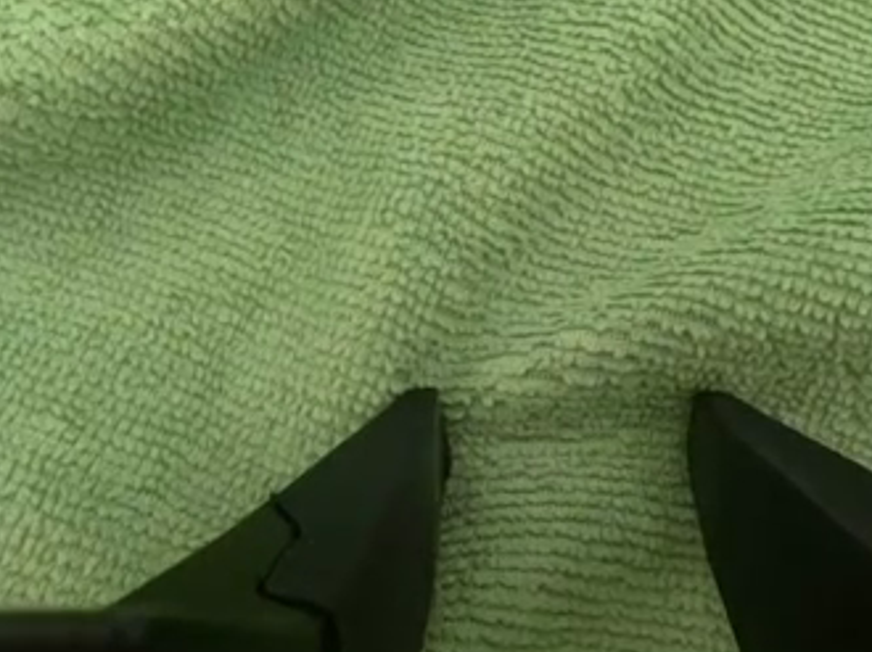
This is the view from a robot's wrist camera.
**Which way in the onboard image, up or down, gets the tool pointing at the green towel @ (574, 112)?**
up

**how far away is the green towel @ (574, 112) from the camera in this shot**
0.111 meters

